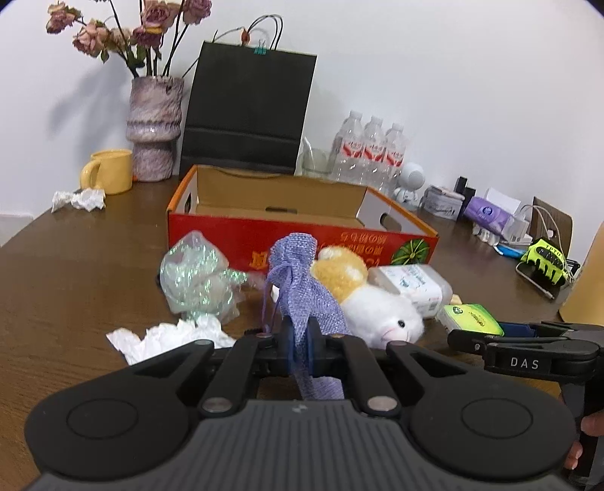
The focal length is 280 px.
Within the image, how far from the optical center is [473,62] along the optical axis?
624 millimetres

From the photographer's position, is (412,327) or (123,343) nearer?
(123,343)

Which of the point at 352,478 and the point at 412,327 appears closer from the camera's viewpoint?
the point at 352,478

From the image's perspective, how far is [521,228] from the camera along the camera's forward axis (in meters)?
0.663

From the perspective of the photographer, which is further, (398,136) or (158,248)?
(398,136)

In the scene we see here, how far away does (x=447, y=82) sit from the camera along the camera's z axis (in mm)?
656

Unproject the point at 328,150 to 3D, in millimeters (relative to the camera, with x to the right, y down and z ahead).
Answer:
(75, -274, 716)

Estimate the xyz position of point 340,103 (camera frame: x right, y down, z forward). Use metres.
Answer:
(0.104, -0.388, 0.657)

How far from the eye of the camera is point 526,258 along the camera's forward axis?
1.717ft

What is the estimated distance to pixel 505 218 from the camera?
0.595 meters

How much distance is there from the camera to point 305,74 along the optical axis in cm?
50.9

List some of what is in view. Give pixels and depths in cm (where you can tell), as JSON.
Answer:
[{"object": "purple pouch", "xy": [298, 291], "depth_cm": 13.9}, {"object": "crumpled tissue", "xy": [166, 336], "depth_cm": 16.4}, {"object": "red box", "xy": [217, 238]}]

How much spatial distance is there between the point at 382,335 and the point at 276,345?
0.128 m

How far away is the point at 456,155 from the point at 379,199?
51.1cm

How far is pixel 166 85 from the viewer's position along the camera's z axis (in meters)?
0.464

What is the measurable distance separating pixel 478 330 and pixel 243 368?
228 mm

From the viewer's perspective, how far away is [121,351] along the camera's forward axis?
15.2 centimetres

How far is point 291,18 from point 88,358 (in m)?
0.770
